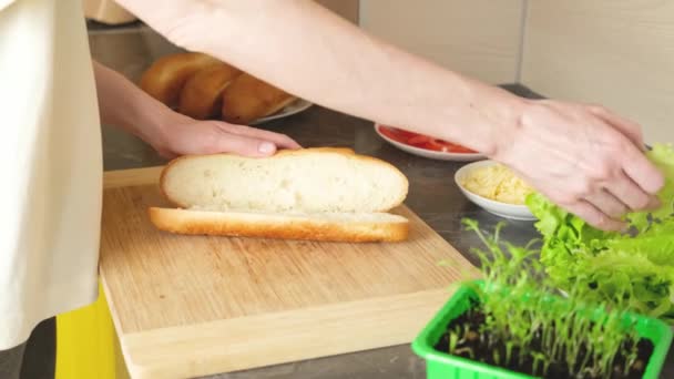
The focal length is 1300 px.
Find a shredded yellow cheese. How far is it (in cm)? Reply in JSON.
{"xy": [497, 184], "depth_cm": 137.9}
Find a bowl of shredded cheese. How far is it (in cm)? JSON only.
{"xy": [494, 190], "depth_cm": 137.5}
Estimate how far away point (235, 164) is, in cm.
133.2
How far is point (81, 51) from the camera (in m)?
1.183
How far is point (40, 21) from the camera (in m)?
1.135
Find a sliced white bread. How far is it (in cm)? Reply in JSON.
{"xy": [285, 197], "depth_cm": 132.1}
